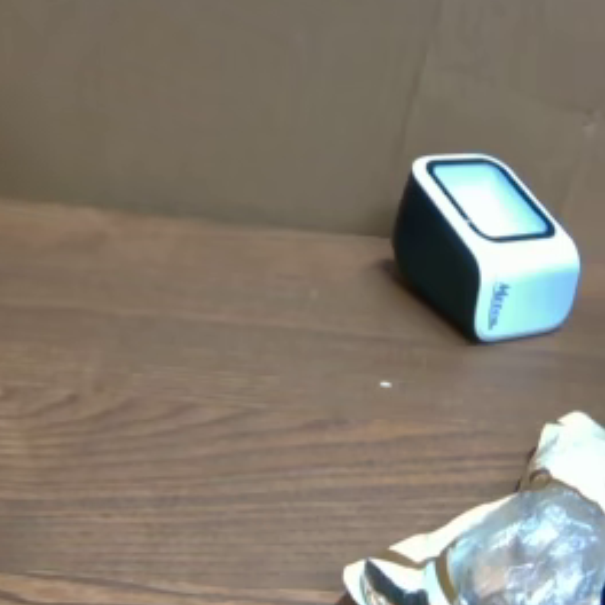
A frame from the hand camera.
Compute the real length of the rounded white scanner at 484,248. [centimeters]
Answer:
14.2
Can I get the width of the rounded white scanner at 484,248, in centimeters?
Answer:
10.0
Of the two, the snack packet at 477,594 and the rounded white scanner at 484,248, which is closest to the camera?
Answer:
snack packet
